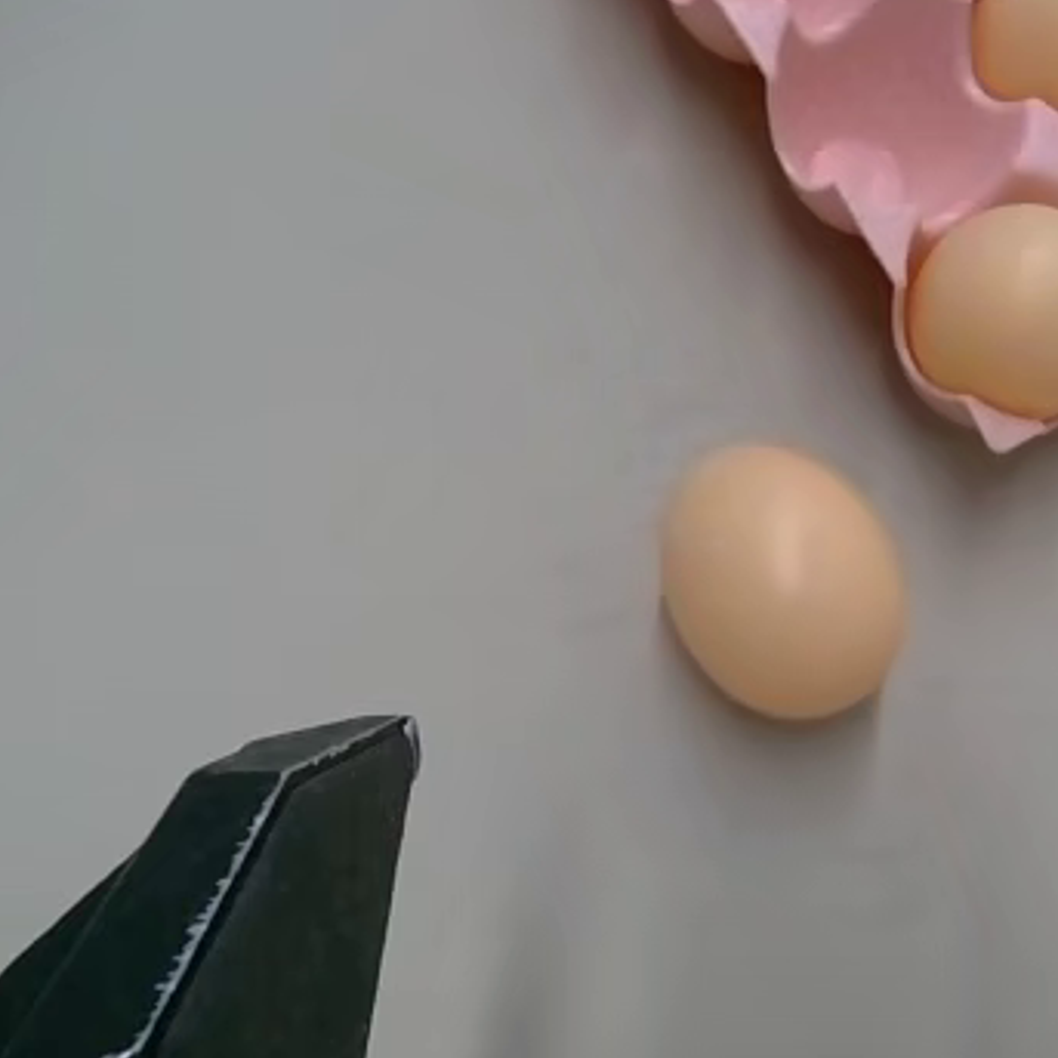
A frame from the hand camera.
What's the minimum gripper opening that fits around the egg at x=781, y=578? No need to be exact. ~40 mm
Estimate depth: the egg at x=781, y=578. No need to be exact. ~190 mm
